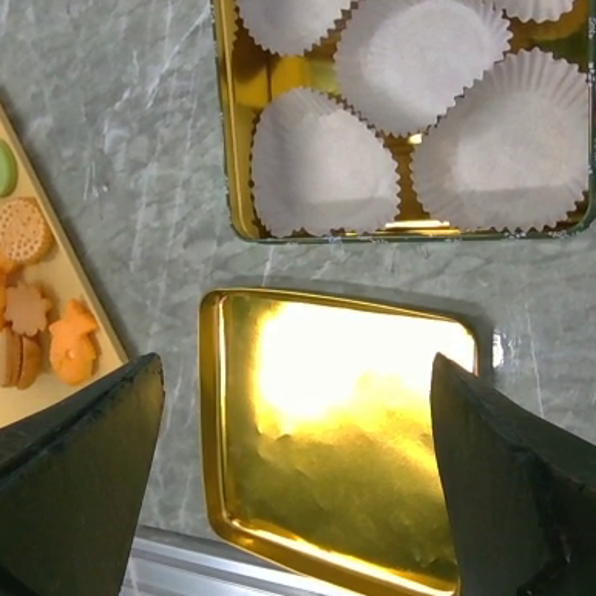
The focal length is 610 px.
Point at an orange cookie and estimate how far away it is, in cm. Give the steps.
Location: (22, 235)
Edge pixels: (7, 202), (36, 260)
Apparent size = sqrt((36 - 7)^2 + (260 - 202)^2) = 65 px
True size ≈ 4.9 cm
Distance = focal length * true size / apparent size = 610 * 4.9 / 65 = 46.0 cm
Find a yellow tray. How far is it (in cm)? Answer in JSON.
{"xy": [321, 479], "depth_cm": 37.3}
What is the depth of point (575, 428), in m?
0.297
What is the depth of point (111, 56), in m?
0.394
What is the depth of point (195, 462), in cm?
42.5
